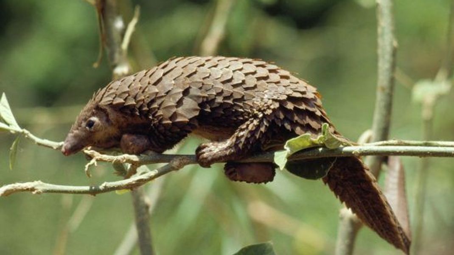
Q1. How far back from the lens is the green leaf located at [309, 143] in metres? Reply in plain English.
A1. I'd estimate 1.27 meters.

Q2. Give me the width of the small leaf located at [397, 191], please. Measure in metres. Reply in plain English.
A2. I'd estimate 0.03 meters.

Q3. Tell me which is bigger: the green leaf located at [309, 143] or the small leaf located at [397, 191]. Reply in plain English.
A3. The small leaf, I'd say.

